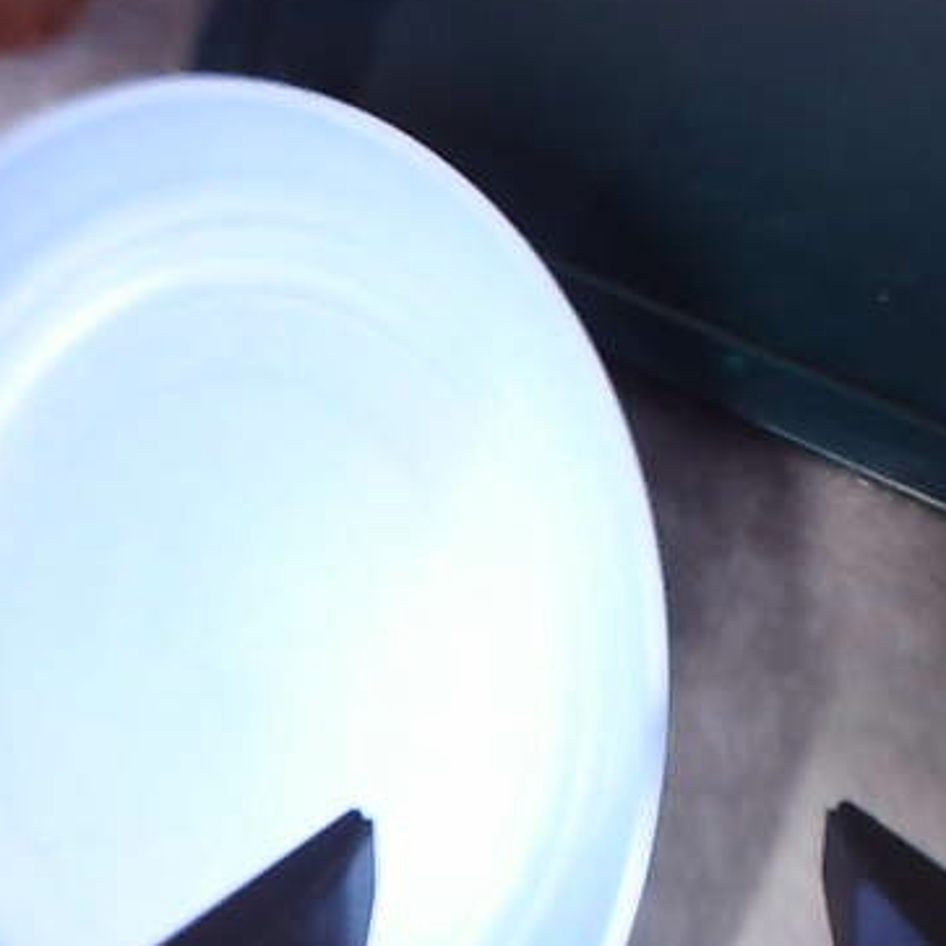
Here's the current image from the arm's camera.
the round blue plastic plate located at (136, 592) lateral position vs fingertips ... 90 millimetres to the left.
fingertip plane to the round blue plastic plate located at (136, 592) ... 106 millimetres.
